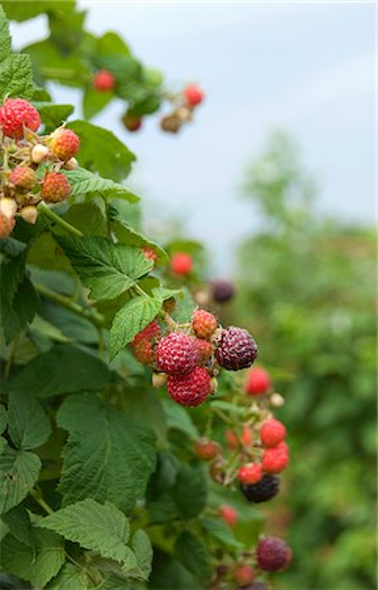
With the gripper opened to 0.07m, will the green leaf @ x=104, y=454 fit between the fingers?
yes
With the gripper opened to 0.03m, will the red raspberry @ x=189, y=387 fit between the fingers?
yes
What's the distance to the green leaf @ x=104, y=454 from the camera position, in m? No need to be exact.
0.55m or so.
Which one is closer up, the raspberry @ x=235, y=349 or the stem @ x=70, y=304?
The closer one is the raspberry.
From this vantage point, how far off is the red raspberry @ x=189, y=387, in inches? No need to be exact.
Somewhere near 19in.
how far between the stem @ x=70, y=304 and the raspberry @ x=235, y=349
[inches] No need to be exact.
About 6in.
